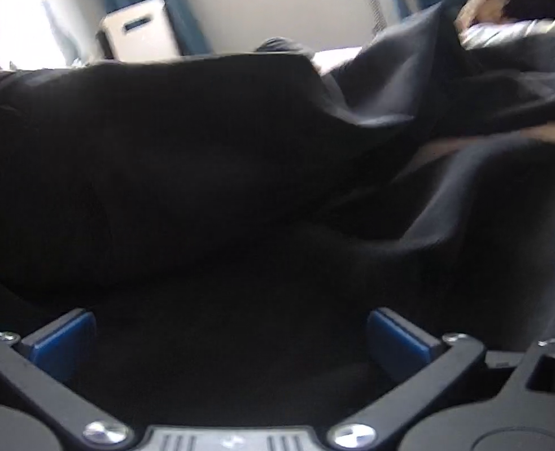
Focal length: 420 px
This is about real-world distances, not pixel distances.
Going straight from pixel (436, 375) to pixel (539, 92) covers 0.33 metres.
From where the picture was taken, pixel (180, 15) is about 1.77 metres away.
The depth at pixel (436, 375) is 0.08 metres.
The 3D distance between pixel (165, 53) and pixel (282, 4) comes to 0.65 metres.
The range offset of pixel (165, 53) beyond pixel (483, 371) is 1.21 metres.
Pixel (368, 16) sits 1.51 metres from the camera.
